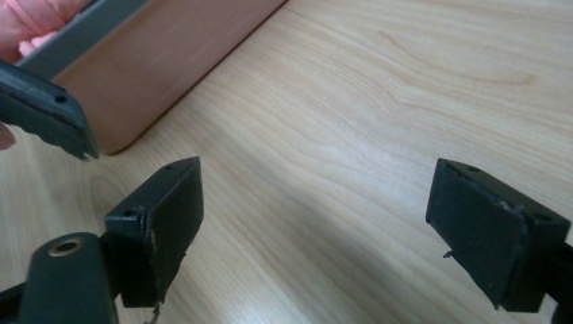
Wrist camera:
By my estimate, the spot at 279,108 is 20.6 centimeters from the camera.
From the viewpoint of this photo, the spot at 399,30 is 20.7 centimeters away.
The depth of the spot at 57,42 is 16.7 centimeters.
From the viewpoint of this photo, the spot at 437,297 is 12.1 centimeters away.
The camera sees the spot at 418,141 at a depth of 16.0 centimeters.
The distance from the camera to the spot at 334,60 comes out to 21.3 centimeters.
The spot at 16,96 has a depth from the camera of 9.0 centimeters.
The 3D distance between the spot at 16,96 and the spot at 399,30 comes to 21.4 centimeters.
